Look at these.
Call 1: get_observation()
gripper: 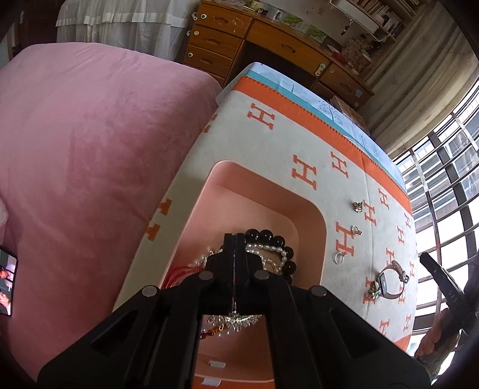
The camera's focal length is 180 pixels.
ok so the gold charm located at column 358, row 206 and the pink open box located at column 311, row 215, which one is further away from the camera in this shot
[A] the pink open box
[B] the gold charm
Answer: B
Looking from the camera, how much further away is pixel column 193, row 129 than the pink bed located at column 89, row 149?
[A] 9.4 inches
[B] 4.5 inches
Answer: B
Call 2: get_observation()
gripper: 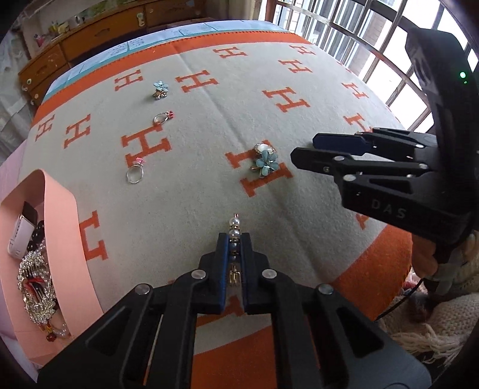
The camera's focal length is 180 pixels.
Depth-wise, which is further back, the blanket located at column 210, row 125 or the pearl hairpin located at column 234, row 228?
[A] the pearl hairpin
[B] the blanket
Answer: B
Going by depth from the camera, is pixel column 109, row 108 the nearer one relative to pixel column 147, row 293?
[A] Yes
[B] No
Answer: B
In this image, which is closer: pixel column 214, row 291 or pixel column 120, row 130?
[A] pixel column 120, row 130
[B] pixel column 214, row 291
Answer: B
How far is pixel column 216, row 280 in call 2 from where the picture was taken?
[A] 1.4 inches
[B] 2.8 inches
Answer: B
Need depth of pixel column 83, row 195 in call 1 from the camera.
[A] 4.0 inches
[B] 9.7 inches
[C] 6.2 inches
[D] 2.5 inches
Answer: B
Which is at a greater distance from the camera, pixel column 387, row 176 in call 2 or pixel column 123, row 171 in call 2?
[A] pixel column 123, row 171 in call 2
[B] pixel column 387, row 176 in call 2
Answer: A
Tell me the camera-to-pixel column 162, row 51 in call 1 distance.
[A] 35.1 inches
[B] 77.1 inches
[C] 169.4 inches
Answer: A
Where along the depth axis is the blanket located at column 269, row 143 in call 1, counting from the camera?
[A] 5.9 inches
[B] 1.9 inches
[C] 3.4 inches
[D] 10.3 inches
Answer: D
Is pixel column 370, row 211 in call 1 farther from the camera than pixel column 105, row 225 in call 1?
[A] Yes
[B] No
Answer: A
